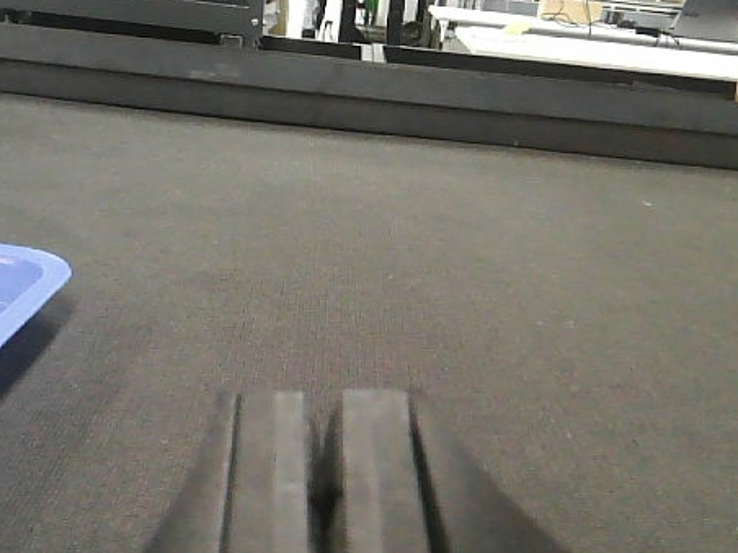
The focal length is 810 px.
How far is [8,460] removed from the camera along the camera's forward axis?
34.4cm

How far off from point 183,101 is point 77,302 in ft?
1.734

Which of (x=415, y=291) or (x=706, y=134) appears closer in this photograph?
(x=415, y=291)

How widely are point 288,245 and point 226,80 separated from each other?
415 mm

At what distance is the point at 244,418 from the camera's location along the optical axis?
104 mm

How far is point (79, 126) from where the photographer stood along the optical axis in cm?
85.9

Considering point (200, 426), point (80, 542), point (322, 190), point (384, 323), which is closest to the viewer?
point (80, 542)

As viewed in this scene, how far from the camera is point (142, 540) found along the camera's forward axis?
31.6 cm

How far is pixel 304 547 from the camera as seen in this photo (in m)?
0.083

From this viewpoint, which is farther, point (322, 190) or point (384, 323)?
point (322, 190)

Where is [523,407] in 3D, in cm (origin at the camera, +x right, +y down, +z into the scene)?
(8.2, 6.9, 44.4)

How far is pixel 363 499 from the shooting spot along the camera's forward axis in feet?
0.300

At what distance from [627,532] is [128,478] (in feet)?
0.698

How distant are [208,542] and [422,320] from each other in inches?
17.42

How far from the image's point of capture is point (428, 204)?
74.5 centimetres

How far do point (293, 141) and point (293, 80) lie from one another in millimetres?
93

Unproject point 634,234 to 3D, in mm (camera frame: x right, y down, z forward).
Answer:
(233, -38, 732)

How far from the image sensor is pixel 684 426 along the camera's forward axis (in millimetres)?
446

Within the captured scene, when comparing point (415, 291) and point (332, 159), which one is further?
point (332, 159)

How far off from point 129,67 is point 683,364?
717 mm

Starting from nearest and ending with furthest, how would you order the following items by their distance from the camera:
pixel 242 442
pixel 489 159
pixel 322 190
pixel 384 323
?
pixel 242 442, pixel 384 323, pixel 322 190, pixel 489 159

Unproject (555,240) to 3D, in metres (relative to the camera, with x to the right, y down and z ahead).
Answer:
(0.158, -0.031, 0.697)

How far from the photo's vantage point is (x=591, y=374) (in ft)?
1.601
